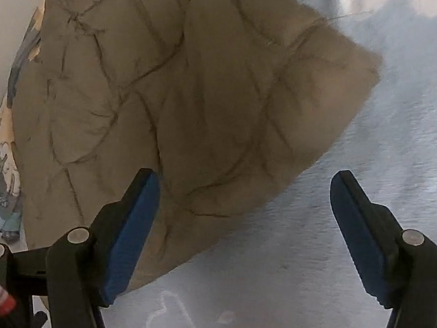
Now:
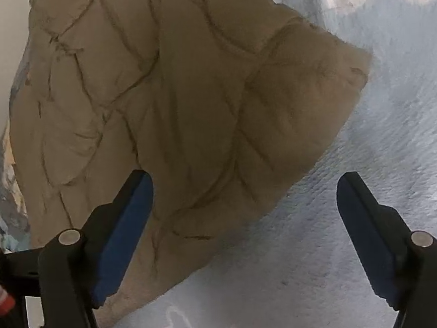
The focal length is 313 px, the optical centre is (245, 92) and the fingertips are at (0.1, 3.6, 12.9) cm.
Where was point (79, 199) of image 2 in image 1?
[88, 177]
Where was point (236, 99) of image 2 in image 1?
[264, 86]
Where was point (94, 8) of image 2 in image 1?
out of view
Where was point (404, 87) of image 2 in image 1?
[410, 89]
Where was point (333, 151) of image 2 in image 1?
[341, 143]
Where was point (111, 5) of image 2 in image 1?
out of view
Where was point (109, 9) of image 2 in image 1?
out of view
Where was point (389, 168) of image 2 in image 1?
[392, 161]
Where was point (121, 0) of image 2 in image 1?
out of view
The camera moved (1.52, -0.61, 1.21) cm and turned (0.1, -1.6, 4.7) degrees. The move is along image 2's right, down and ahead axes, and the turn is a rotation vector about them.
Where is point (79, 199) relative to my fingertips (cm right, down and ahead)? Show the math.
In image 1: (88, 177)
Lens distortion: too large to triangulate
Depth ~ 20.9 cm
Right of the camera ~ -12.9 cm
Down from the camera ~ 8.3 cm
From the fingertips = (right, down, depth) - fingertips = (-12.9, 8.3, 20.9) - (0.1, 3.6, 12.9) = (-13.0, 4.7, 8.0) cm
Is that point where the fingertips would close? no
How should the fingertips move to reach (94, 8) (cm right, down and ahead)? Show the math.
In image 1: out of view, so can't triangulate
Depth ~ 21.7 cm
Right of the camera ~ -11.8 cm
Down from the camera ~ -6.5 cm
From the fingertips = (right, down, depth) - fingertips = (-11.8, -6.5, 21.7) - (0.1, 3.6, 12.9) = (-11.9, -10.1, 8.8) cm
Is that point where the fingertips would close? no
